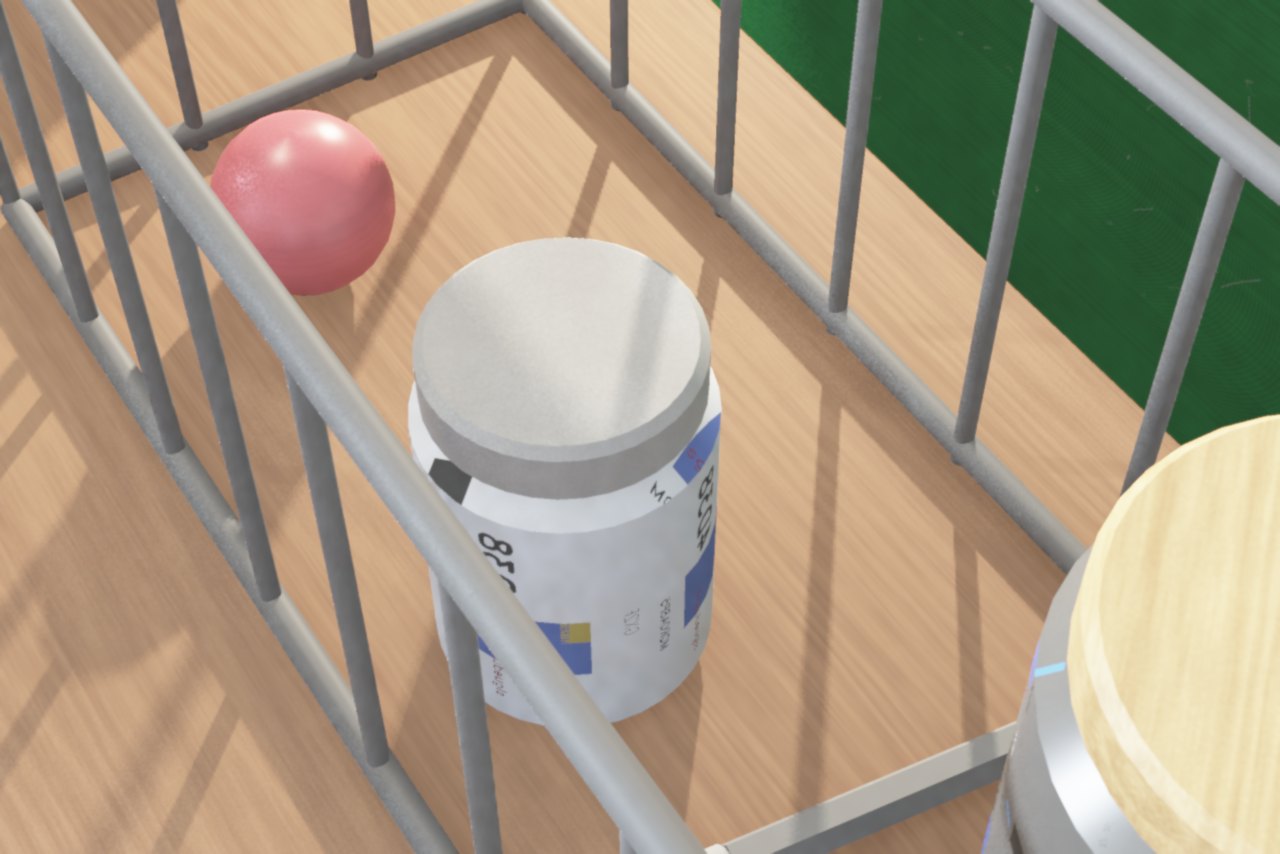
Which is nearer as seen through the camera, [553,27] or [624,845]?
[624,845]

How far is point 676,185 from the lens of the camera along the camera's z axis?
0.53 metres

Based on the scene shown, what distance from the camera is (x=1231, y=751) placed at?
25.4 centimetres

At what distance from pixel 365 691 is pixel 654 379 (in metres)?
0.09

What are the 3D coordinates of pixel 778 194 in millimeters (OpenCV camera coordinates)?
(36, -61, 531)

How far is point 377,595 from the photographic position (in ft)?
1.48

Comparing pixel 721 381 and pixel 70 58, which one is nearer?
pixel 70 58

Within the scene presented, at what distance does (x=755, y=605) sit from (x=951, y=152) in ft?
1.91

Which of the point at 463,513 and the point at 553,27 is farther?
the point at 553,27

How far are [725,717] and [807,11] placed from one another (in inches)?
26.77

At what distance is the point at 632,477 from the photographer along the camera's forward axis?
0.37 meters

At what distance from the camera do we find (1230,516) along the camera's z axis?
0.908 feet

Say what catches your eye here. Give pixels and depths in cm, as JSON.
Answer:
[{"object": "jar", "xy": [578, 456], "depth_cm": 35.7}]

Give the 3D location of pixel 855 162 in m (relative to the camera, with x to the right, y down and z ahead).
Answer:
(0.048, -0.059, 0.455)

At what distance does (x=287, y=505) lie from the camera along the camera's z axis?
0.47 metres

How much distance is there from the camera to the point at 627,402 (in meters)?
0.36

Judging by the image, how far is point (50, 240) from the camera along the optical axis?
0.51 m

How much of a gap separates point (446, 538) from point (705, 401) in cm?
10.0
